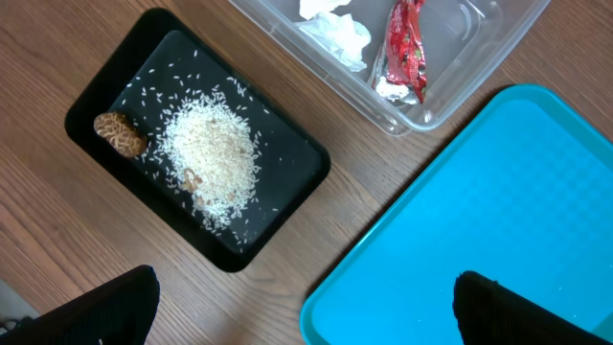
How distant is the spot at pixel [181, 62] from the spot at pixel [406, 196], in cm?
31.8 cm
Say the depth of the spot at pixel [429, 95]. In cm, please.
36.8 cm
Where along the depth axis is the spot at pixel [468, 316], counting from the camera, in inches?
3.4 in
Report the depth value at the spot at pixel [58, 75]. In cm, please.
38.9 cm
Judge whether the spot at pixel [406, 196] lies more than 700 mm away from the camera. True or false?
False
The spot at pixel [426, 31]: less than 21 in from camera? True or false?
True
